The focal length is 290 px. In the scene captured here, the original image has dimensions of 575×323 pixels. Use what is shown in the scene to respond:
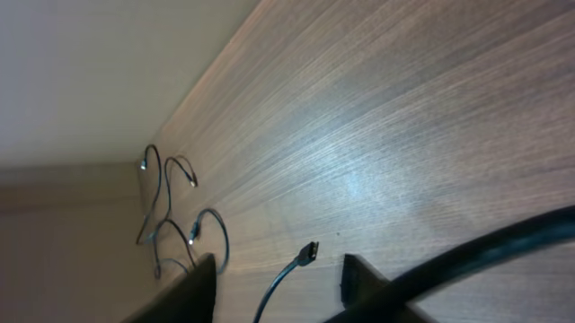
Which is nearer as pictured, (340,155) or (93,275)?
(340,155)

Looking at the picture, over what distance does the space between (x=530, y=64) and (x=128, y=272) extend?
98.2 centimetres

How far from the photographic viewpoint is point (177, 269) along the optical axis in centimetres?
74.1

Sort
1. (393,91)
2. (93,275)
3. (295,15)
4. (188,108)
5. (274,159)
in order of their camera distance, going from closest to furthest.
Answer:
1. (393,91)
2. (295,15)
3. (274,159)
4. (188,108)
5. (93,275)

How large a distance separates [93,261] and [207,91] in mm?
619

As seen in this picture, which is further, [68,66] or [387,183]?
[68,66]

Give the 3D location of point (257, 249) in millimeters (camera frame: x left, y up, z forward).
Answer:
(44, -145, 473)

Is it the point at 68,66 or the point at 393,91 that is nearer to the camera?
the point at 393,91

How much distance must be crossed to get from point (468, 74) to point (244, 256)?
41.7 cm

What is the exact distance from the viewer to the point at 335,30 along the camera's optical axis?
1.078 feet

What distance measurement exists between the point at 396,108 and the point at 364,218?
122 mm

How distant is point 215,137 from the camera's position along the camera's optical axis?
549 mm

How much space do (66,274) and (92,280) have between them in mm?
64

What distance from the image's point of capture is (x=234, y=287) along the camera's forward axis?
1.748 ft

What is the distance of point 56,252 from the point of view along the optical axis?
2.515 ft

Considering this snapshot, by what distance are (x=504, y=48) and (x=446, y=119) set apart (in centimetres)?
6.5

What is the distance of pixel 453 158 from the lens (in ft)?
0.815

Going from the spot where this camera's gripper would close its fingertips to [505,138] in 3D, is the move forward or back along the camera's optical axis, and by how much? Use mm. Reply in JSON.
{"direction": "forward", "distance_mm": 125}

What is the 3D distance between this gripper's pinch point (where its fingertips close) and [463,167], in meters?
0.213

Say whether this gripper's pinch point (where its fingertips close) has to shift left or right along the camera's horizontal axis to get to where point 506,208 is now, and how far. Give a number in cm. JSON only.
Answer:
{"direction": "right", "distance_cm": 17.2}

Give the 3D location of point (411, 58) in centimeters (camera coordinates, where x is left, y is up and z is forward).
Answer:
(-11.8, 9.5, 26.9)

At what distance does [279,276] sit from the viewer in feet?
1.416

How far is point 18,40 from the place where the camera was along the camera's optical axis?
384 mm

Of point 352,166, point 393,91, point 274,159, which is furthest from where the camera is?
point 274,159

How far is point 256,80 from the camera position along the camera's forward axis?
44.2cm

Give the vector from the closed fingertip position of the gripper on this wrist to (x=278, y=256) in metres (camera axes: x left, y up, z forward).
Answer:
(0.008, -0.107, 0.337)

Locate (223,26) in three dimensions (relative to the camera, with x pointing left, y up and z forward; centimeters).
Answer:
(9.8, 21.6, 46.5)
